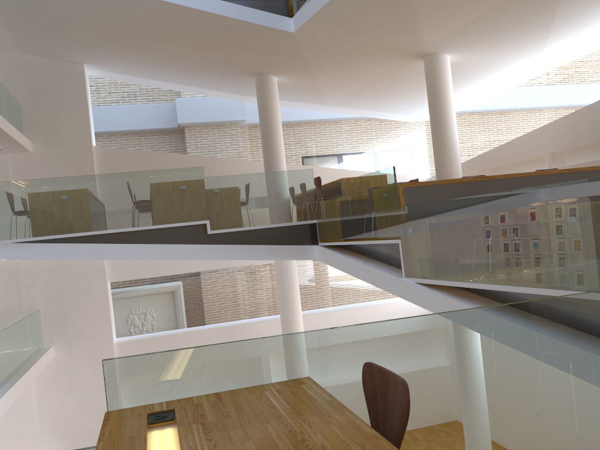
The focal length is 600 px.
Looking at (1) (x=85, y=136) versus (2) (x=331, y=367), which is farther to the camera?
(1) (x=85, y=136)

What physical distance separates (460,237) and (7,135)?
8149mm

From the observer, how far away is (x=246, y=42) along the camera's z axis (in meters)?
9.72

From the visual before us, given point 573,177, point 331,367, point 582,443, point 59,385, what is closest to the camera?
point 331,367

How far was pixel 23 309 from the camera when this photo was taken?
39.5 ft

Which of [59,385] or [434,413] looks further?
[59,385]

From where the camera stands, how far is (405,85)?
38.6 ft

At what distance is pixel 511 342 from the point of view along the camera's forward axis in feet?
8.27

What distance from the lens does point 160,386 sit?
7.48ft

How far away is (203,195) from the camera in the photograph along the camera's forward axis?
28.0 ft

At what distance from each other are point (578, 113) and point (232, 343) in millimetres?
8598

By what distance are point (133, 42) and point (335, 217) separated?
5.09 metres

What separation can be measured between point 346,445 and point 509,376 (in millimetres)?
1229

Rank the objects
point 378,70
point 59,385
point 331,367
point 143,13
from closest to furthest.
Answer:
1. point 331,367
2. point 143,13
3. point 378,70
4. point 59,385

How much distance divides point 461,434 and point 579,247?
216 cm

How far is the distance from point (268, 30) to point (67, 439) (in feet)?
29.0

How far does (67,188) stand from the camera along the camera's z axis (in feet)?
26.6

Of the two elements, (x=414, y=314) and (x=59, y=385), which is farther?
(x=414, y=314)

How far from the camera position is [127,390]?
2.26 metres

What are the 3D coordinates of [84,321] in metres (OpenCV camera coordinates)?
(-4.35, 1.95, 12.20)

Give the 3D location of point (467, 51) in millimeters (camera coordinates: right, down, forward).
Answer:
(2712, -2809, 9637)

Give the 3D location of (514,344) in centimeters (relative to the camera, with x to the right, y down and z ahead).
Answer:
(91, 51, 252)

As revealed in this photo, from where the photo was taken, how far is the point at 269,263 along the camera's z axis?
1352cm
